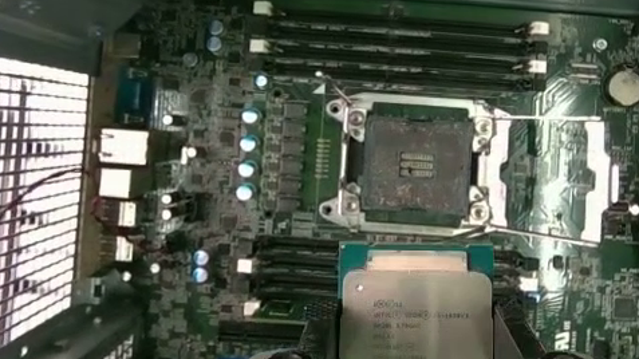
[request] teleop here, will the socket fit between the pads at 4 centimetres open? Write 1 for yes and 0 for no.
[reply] 0
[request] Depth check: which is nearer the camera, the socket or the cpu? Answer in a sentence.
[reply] Looking at the socket and the cpu, the camera sits closer to the cpu.
